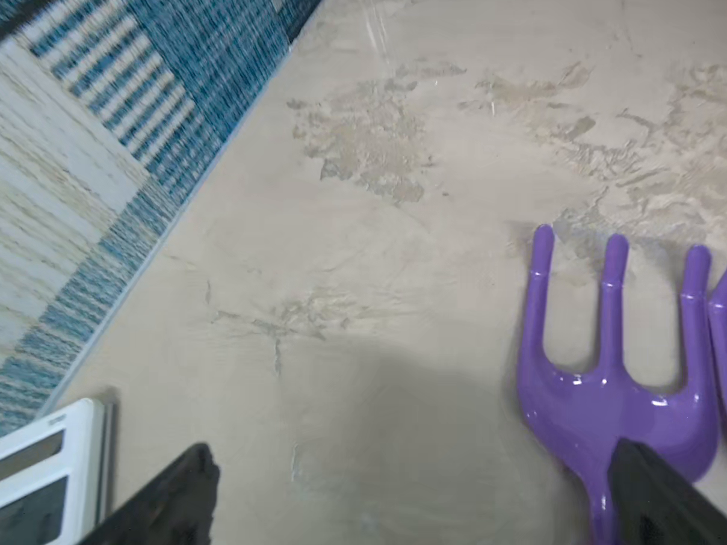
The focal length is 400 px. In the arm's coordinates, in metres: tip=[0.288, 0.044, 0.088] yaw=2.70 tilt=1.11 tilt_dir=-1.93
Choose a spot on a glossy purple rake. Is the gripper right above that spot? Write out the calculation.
Glossy purple rake: at (609, 423)
Going straight down, the gripper lands at: (455, 499)
Gap right in the image ≈ 0.060 m
Gap up in the image ≈ 0.021 m
Image right, in the arm's axes = (cos(yaw), sin(yaw)) = (cos(2.70), sin(2.70)) = (-0.904, 0.427)
Image up, in the arm's axes = (-sin(yaw), cos(yaw)) = (-0.427, -0.904)
Move = gap right × image right + gap up × image up = 0.060 × (-0.904, 0.427) + 0.021 × (-0.427, -0.904) = (-0.063, 0.007) m
Target = tip + move = (0.288, 0.044) + (-0.063, 0.007) = (0.225, 0.051) m
Length of the move = √((-0.063)² + 0.007²) = 0.063 m
Lined up (within 0.02 m)? 0.063 ≥ 0.02, so no
